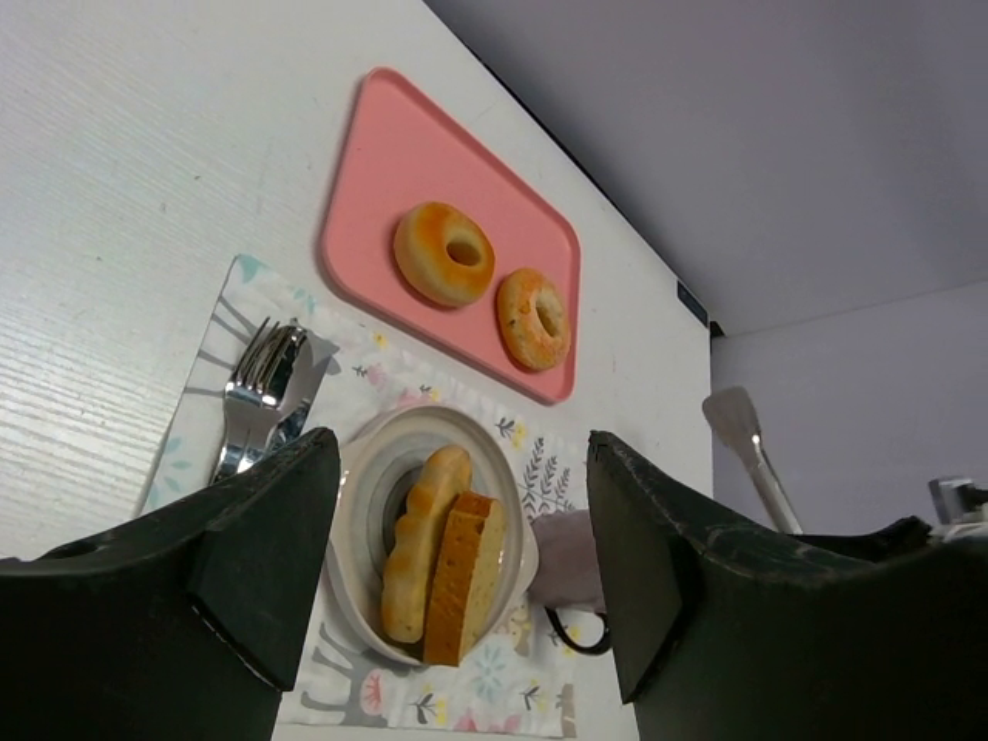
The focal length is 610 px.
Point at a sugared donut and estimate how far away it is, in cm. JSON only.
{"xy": [443, 253], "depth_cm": 48.1}
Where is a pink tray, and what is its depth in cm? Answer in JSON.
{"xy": [409, 155], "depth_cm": 53.0}
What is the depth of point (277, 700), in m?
0.107
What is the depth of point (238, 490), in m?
0.099
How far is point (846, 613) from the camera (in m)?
0.047
